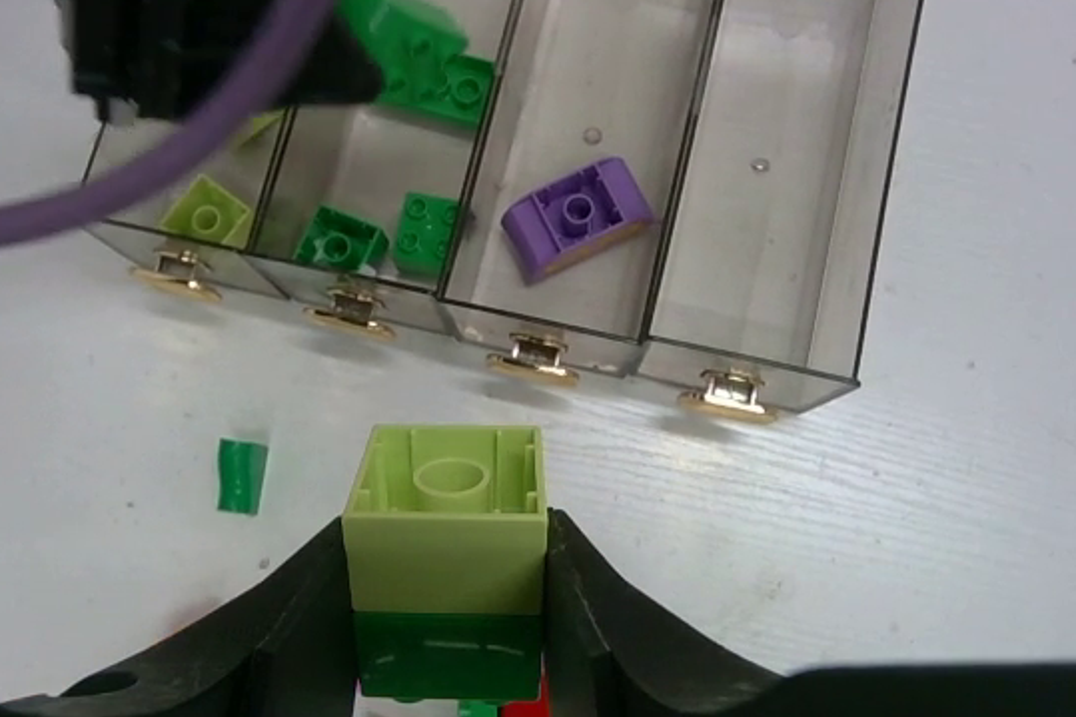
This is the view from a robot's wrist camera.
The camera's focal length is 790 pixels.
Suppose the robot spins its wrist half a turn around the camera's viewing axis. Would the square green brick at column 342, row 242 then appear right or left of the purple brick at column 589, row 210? right
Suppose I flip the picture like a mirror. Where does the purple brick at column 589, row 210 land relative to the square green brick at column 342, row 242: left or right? left
